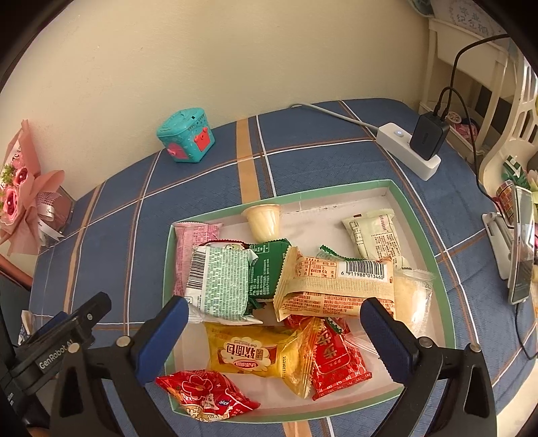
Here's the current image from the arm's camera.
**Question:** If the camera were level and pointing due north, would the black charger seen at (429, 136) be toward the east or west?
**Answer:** East

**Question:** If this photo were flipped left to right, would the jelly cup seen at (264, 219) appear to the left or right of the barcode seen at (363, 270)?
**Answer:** Right

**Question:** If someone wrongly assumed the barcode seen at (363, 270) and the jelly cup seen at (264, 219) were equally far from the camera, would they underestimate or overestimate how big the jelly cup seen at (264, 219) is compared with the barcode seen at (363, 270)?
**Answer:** Underestimate

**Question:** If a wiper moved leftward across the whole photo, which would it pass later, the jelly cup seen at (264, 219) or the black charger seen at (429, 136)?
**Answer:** The jelly cup

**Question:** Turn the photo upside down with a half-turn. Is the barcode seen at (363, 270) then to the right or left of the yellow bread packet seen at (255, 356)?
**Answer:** Left

